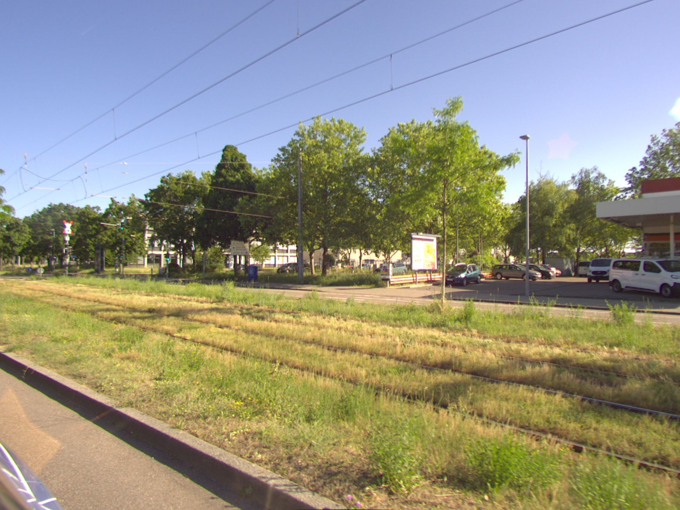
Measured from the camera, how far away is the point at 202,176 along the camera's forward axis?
199 ft

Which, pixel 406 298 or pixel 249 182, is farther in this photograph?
pixel 249 182

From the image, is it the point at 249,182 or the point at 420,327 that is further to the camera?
the point at 249,182

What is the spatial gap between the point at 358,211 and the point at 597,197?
114 feet

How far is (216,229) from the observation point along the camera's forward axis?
42.8m

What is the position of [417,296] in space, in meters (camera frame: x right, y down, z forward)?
(4.93, 2.53, 26.86)

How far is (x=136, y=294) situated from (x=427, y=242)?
21141mm

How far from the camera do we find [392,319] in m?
11.6

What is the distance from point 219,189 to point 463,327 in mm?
37894

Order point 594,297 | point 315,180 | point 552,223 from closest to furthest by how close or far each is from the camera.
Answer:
point 594,297, point 315,180, point 552,223

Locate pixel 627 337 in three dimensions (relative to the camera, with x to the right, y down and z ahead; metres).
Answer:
(6.16, 1.71, 8.95)

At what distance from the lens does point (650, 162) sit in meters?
55.7

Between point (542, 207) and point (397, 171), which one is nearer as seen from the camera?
point (397, 171)

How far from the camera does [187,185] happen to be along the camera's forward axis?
54575 mm

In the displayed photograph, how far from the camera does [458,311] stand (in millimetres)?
12496

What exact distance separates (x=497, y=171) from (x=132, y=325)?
10924 millimetres

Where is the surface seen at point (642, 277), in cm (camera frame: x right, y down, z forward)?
(1602, 115, 2209)

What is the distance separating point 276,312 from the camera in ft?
49.0

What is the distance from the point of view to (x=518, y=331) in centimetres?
956

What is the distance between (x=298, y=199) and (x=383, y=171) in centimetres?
814

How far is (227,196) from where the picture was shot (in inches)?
1716

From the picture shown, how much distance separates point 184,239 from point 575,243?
4666 cm

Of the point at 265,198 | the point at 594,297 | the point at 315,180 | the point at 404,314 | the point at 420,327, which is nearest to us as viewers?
the point at 420,327
